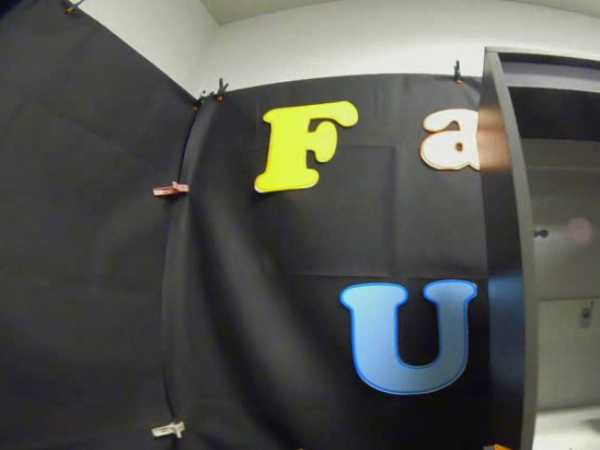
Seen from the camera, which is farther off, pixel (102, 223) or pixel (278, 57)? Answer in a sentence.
Pixel (278, 57) is more distant.
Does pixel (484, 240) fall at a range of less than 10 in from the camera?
No
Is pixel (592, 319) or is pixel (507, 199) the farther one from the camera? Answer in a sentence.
My answer is pixel (592, 319).
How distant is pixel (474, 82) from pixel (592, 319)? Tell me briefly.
About 34.6 in, straight-line.
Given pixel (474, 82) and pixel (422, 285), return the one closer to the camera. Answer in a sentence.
Pixel (422, 285) is closer.
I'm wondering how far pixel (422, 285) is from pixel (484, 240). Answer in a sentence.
I get 8.2 in.
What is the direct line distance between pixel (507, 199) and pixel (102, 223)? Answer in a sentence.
I'd say 32.8 in.
